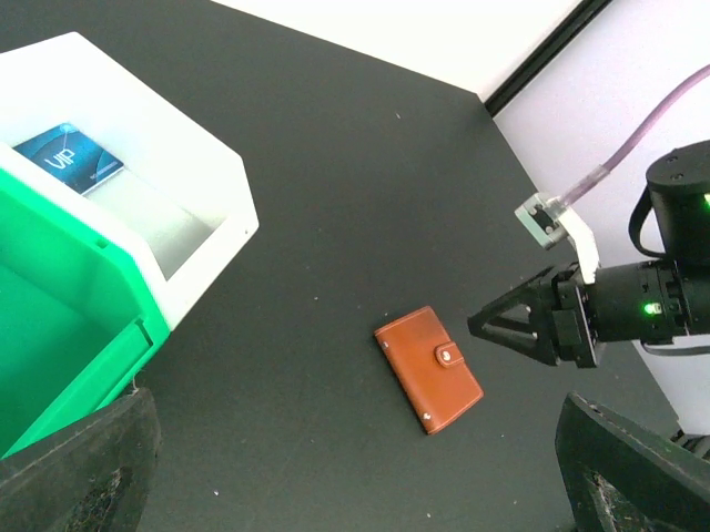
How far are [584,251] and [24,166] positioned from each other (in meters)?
0.359

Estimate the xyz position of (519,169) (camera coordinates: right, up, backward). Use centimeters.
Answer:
(30.8, 18.9, -81.6)

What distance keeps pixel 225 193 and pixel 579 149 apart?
2.413 ft

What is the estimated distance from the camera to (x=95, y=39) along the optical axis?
410 millimetres

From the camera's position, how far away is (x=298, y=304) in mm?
382

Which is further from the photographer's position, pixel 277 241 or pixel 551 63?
pixel 551 63

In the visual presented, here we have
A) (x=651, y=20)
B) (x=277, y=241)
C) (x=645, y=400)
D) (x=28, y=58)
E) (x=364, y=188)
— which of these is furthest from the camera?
(x=651, y=20)

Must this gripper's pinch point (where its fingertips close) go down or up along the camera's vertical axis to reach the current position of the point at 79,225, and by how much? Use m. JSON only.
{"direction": "up", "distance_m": 0.057}

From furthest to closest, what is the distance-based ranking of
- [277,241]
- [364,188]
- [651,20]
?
1. [651,20]
2. [364,188]
3. [277,241]

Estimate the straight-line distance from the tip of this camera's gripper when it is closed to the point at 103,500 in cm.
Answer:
5.1

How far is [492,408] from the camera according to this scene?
44.8 cm

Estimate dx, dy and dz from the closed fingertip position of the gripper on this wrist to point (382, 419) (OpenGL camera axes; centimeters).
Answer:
(2.2, -9.4, -27.2)

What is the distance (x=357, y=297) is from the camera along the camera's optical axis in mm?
424

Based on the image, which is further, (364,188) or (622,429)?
(364,188)

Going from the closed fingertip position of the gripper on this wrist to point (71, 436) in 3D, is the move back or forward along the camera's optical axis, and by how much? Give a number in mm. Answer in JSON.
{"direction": "back", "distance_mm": 26}

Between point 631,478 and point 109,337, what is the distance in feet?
0.965

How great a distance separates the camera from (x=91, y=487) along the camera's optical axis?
0.241ft

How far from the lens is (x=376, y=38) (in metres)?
0.724

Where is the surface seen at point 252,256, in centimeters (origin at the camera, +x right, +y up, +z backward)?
(-9.0, 1.1, -38.0)

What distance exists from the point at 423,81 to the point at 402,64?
0.052 m

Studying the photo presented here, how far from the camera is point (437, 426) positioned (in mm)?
380

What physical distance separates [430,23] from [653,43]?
375mm

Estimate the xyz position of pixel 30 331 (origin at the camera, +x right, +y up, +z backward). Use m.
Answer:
(-0.196, -0.038, -0.259)

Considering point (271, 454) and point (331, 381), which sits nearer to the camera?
point (271, 454)

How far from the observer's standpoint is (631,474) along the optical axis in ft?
0.229

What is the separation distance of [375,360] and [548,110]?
0.719m

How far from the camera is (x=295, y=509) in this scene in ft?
0.963
